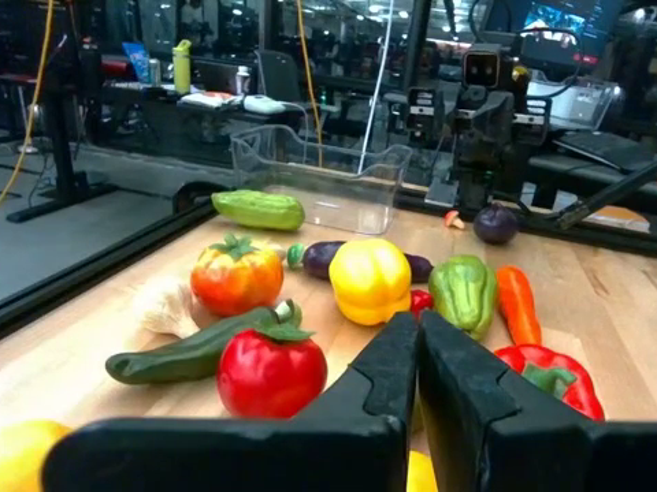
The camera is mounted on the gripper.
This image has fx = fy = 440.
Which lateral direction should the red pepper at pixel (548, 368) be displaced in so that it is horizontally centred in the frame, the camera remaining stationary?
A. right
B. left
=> B.
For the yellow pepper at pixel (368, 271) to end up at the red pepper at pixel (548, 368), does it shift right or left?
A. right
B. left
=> A.
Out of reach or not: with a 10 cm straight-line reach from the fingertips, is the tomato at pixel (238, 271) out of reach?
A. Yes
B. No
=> A.
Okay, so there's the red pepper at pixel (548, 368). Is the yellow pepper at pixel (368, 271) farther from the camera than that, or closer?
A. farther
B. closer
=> A.
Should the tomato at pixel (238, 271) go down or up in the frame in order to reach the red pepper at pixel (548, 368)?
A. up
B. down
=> B.
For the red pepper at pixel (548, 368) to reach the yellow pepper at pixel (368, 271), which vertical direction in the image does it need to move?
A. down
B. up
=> B.
